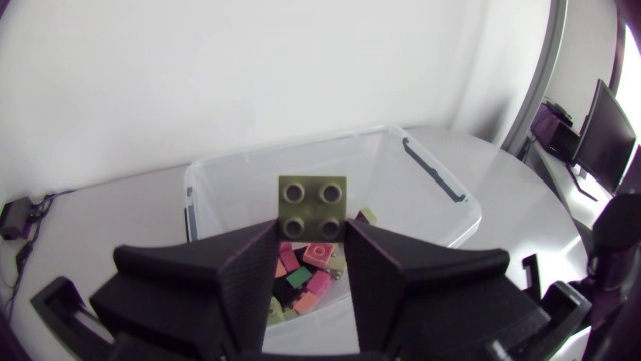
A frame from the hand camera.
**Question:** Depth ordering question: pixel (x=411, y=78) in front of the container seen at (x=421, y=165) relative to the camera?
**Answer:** nope

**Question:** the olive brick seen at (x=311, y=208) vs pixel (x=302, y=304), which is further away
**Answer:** pixel (x=302, y=304)

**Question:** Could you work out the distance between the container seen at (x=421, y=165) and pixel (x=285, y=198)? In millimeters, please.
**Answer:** about 242mm

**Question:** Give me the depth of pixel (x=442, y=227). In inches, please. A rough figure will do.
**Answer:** about 10in

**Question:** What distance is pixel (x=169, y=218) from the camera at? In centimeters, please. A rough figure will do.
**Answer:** about 36cm

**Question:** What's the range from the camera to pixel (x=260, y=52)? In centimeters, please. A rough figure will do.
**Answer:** about 39cm

